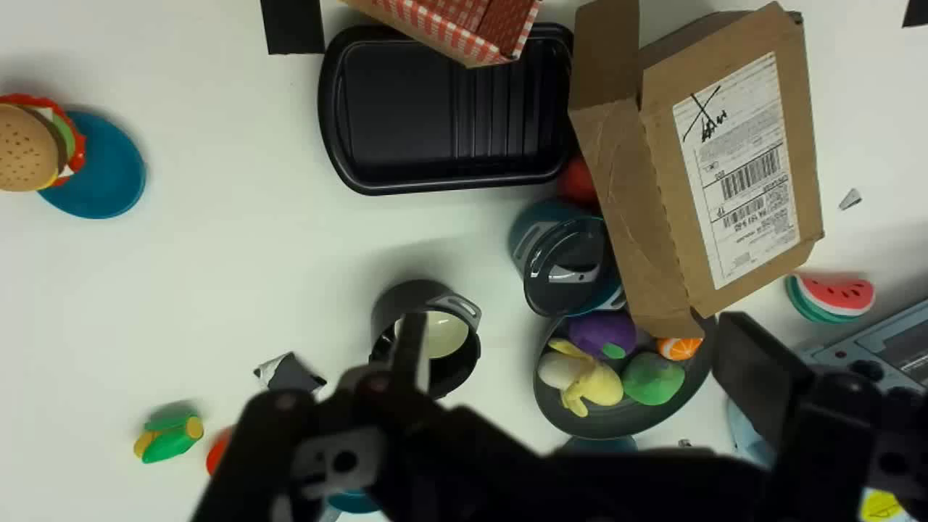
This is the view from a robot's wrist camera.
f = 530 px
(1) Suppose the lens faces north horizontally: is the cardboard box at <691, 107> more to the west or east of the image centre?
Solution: east
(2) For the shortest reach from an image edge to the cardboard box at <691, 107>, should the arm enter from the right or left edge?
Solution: right
